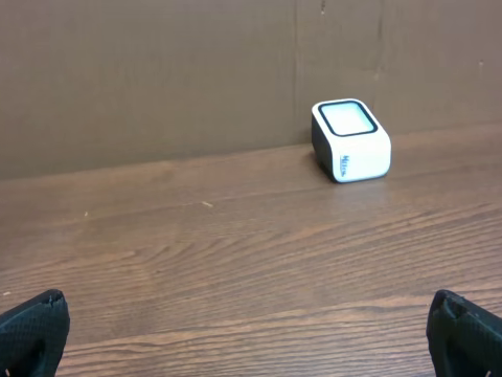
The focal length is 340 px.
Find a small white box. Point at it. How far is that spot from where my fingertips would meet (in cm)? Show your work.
Where the fingertips would meet: at (239, 310), depth ~ 9.5 cm
Small white box: at (349, 136), depth ~ 48.8 cm
Ahead = object depth - fingertip depth = 48.8 - 9.5 = 39.3 cm
Right of the fingertips ~ 15.5 cm
Down from the fingertips ~ -11.1 cm
Straight-line distance = sqrt(ahead**2 + right**2 + down**2) = sqrt(39.3**2 + 15.5**2 + (-11.1)**2) = 43.7 cm
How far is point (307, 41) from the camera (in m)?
0.564
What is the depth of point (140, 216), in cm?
46.8
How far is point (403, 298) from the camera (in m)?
0.309
